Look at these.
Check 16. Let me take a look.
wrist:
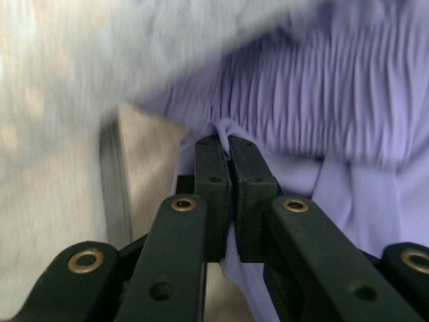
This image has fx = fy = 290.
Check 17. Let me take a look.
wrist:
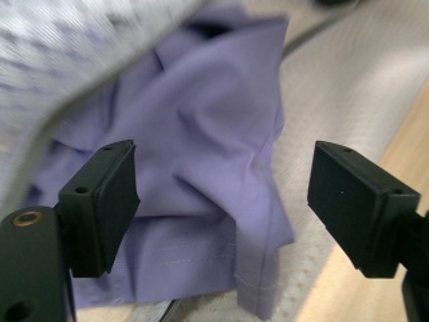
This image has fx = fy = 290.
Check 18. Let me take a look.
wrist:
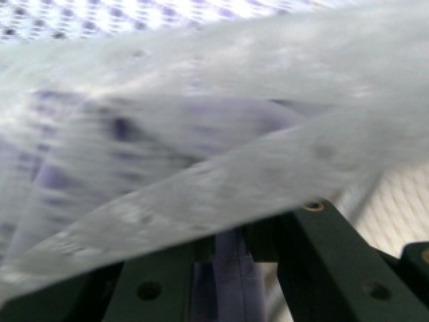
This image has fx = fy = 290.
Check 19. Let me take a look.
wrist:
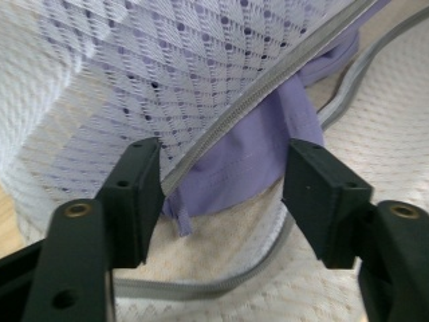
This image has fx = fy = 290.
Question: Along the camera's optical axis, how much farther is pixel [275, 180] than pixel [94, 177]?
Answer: 26 mm

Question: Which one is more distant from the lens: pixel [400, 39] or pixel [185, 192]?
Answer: pixel [400, 39]

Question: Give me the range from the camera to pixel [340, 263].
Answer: 80 mm

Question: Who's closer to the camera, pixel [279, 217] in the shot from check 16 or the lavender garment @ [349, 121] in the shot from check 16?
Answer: pixel [279, 217] in the shot from check 16

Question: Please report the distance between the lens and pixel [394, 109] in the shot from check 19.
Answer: 176 mm

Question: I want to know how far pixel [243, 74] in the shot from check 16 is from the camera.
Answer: 122 mm

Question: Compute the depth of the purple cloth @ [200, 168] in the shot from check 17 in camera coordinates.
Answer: 145 mm

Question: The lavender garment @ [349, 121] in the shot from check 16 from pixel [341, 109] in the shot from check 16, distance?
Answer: 6 mm

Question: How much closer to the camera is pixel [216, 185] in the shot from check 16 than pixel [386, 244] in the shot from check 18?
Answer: 42 mm

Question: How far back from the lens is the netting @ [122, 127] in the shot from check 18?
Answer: 91 mm

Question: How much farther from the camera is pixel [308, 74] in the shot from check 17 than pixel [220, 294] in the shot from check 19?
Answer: 64 mm

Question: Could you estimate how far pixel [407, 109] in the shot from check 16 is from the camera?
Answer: 117 mm

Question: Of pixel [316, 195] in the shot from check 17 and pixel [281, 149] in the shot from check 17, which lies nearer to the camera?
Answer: pixel [316, 195] in the shot from check 17

